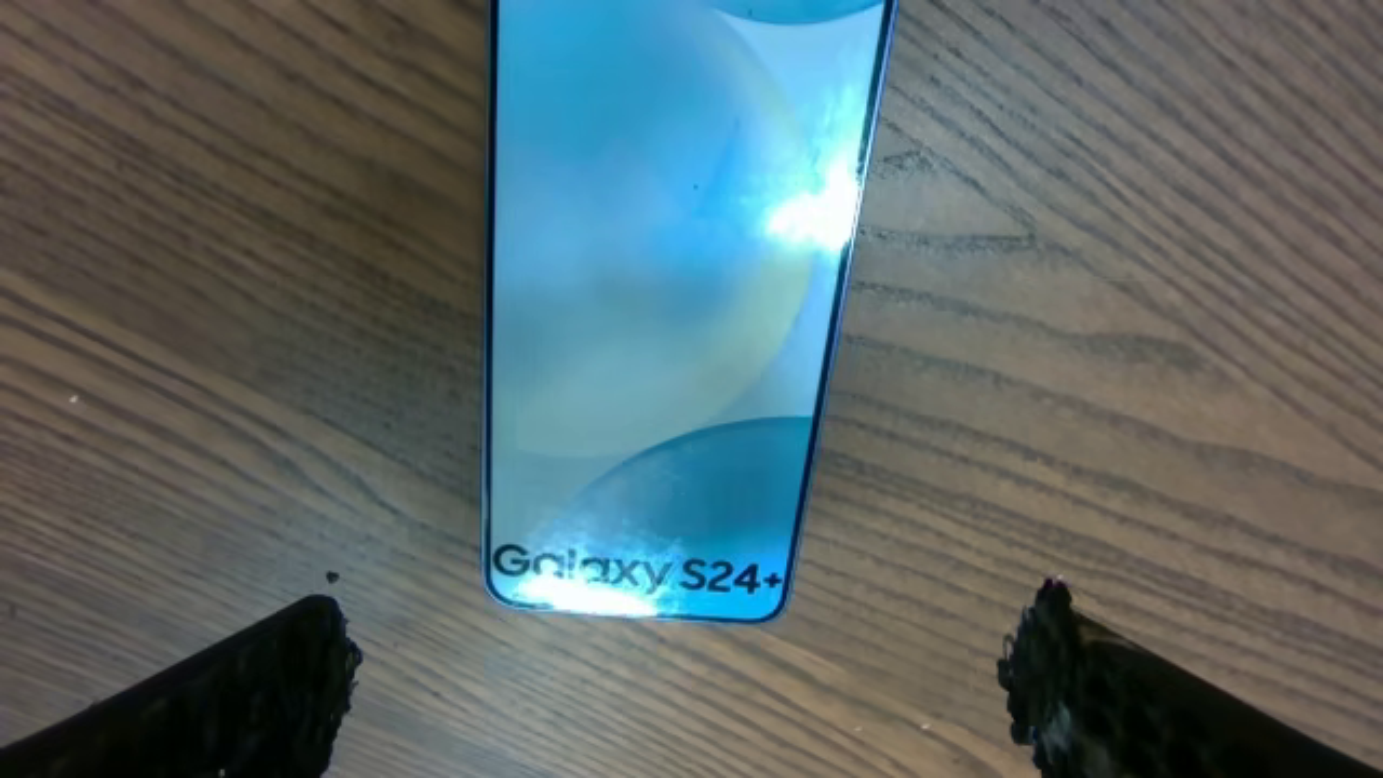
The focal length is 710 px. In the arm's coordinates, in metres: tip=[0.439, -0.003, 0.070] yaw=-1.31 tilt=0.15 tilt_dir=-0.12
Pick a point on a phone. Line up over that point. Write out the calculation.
Phone: at (683, 109)
Spot straight below the gripper: (673, 447)
Error right in the image: about 0.001 m
Error up in the image: about 0.071 m
Image right, in the arm's axes = (cos(yaw), sin(yaw)) = (cos(-1.31), sin(-1.31)) = (0.258, -0.966)
Image up, in the arm's axes = (-sin(yaw), cos(yaw)) = (0.966, 0.258)
Move = error right * image right + error up * image up = 0.001 * (0.258, -0.966) + 0.071 * (0.966, 0.258) = (0.069, 0.017) m
Goal = tip + move = (0.439, -0.003) + (0.069, 0.017) = (0.508, 0.014) m
Distance to move = sqrt(0.069^2 + 0.017^2) = 0.071 m
Lined up already (within 0.02 m)? 0.071 >= 0.02, so no
